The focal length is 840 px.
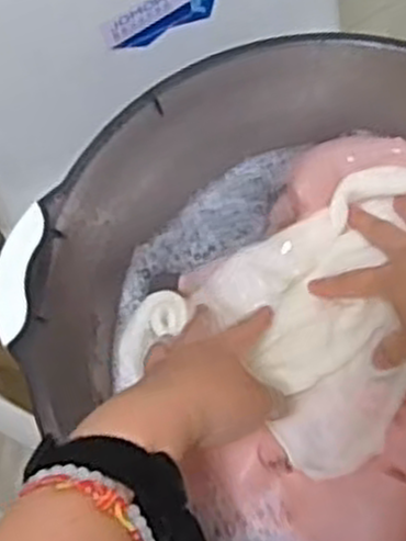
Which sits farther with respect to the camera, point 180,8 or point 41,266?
point 180,8

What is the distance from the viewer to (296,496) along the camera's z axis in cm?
54.9

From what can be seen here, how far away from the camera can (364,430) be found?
559mm

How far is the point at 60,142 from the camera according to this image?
0.750 meters

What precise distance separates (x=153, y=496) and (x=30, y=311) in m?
0.192

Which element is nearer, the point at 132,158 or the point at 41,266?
the point at 41,266

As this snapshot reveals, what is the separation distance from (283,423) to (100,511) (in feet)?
0.842

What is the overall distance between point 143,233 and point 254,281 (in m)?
0.090

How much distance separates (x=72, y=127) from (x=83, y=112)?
1.7 cm

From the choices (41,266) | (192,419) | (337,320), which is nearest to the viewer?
(192,419)

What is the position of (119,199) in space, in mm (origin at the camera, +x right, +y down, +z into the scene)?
(-57, -50, 596)

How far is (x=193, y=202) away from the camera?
0.649 metres

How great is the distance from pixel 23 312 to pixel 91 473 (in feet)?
0.615

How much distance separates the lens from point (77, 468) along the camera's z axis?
1.154 ft

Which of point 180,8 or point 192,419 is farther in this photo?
point 180,8

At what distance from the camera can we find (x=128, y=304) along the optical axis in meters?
0.620

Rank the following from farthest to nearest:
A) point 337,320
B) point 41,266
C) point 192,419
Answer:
point 337,320 > point 41,266 > point 192,419

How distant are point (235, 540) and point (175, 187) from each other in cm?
25.3

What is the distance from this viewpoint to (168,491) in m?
0.372

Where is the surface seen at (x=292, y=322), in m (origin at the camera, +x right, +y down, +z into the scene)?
(0.064, 0.037, 0.597)

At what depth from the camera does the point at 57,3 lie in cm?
68.3

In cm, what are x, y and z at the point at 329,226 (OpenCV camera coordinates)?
(9.2, -3.2, 60.7)

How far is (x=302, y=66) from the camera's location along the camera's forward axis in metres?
0.581
